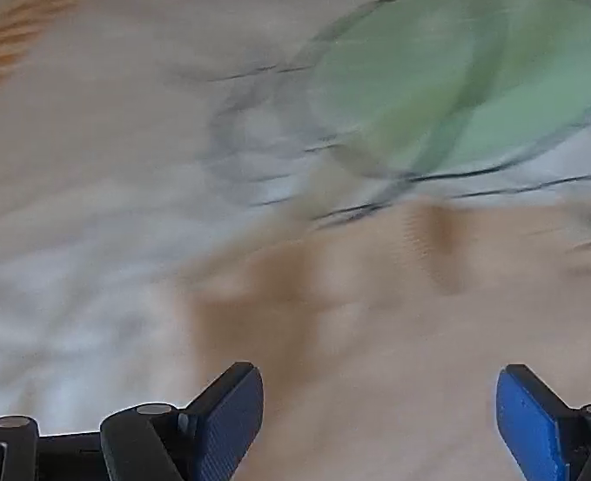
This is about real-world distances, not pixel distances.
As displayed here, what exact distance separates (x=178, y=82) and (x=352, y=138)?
0.510ft

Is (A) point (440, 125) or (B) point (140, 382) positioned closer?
(B) point (140, 382)

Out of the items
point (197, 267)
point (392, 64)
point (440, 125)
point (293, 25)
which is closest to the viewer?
point (197, 267)

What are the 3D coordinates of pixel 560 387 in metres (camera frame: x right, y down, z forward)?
(0.094, 0.054, 0.215)

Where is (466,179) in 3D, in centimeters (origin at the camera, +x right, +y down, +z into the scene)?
(9.0, -3.2, 33.1)

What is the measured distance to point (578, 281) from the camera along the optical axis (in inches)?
9.92

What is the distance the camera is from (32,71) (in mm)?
504

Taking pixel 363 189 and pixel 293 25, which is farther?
pixel 293 25

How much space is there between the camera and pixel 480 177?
33.0cm

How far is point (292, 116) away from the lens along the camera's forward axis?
1.299ft

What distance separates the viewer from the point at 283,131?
0.39 metres

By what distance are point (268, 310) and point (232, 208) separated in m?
0.09

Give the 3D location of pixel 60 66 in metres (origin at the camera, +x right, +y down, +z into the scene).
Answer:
(-0.198, -0.141, 0.500)

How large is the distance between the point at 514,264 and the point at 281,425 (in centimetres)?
12.6

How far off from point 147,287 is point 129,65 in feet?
0.80

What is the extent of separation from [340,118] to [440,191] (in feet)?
0.29

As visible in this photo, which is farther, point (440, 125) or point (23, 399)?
point (440, 125)

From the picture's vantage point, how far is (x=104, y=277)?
1.024 ft

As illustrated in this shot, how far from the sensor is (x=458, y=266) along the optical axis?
0.915ft

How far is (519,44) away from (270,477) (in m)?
0.32

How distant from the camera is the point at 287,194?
33.6cm

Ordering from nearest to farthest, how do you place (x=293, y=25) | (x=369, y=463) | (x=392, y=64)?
(x=369, y=463) → (x=392, y=64) → (x=293, y=25)

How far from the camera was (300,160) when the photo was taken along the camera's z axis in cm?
35.8
